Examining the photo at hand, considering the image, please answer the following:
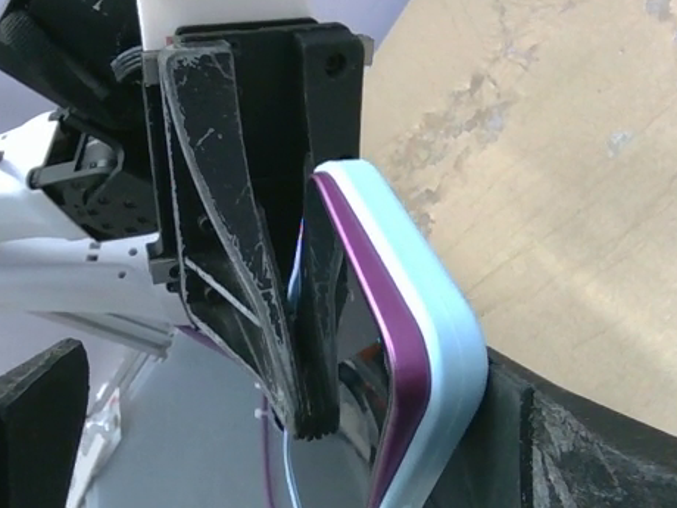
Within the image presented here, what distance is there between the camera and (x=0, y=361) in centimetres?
87.8

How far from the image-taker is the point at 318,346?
0.19 metres

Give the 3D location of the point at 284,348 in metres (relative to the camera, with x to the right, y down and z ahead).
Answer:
(-0.016, 0.028, 0.190)

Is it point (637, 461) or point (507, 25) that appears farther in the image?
point (507, 25)

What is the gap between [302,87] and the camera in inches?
8.17

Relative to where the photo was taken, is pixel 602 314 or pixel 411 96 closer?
pixel 602 314

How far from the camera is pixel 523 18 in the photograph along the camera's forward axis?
0.51 meters

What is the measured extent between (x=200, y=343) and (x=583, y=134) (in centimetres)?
45.8

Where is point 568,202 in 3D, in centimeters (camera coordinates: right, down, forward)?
(13.8, -3.1, 40.4)

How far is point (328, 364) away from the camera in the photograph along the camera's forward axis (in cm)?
18.7

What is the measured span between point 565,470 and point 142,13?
0.609 ft

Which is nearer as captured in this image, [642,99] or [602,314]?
[602,314]

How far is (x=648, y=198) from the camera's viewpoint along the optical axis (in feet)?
1.19

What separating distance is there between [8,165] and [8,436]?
293mm

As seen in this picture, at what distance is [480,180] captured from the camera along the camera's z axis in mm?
474

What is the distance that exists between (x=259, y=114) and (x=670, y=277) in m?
0.23

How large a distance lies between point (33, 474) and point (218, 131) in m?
0.12

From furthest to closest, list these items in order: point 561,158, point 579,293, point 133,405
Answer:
1. point 133,405
2. point 561,158
3. point 579,293

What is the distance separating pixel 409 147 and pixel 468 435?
17.46 inches

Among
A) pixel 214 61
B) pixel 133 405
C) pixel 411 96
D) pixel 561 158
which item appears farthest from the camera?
pixel 133 405

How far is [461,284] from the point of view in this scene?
450 millimetres

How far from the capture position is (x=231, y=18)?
0.21 metres

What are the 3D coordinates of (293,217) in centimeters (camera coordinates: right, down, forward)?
(-1.6, -1.3, 22.6)
